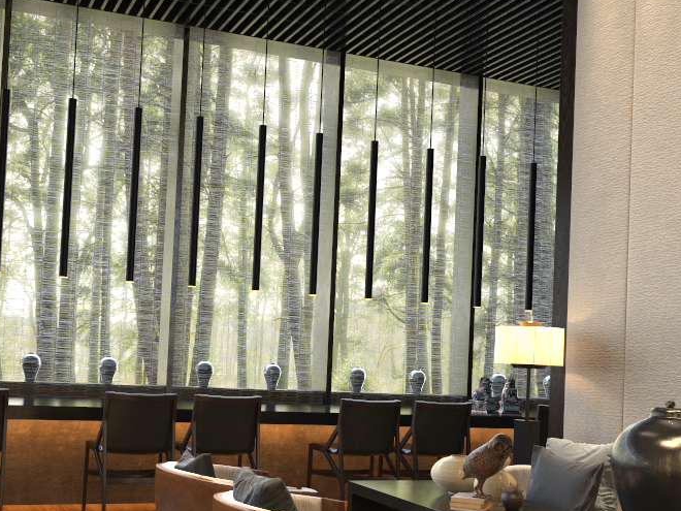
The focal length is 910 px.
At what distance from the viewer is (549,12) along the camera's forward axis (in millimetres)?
7604

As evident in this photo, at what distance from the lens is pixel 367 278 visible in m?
7.26

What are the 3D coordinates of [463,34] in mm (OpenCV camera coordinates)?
(1054, -1898, 8161)

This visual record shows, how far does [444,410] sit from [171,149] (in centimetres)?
344

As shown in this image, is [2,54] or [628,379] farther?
[2,54]

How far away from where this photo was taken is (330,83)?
882 cm

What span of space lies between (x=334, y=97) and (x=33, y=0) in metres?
2.79

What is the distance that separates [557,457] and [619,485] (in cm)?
195

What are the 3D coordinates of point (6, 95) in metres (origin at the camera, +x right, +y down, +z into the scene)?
(-2.29, -1.10, 6.21)

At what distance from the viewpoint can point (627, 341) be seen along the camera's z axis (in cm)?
493

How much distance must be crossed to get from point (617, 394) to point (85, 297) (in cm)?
1679

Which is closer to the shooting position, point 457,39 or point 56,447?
point 56,447

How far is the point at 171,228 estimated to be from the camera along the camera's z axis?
7.89 metres

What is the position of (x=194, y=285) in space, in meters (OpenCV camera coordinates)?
(-1.07, 0.22, 6.66)

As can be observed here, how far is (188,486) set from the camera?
358 cm

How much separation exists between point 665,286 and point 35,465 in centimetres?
414

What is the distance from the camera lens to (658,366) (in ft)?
15.5

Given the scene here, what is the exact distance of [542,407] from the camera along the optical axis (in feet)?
22.5

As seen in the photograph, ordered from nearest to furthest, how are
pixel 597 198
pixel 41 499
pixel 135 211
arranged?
pixel 597 198 → pixel 41 499 → pixel 135 211

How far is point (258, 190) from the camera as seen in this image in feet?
22.8

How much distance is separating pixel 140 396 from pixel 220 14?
3643 millimetres

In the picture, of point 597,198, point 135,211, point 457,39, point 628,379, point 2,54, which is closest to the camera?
point 628,379

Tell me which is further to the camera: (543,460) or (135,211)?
(135,211)
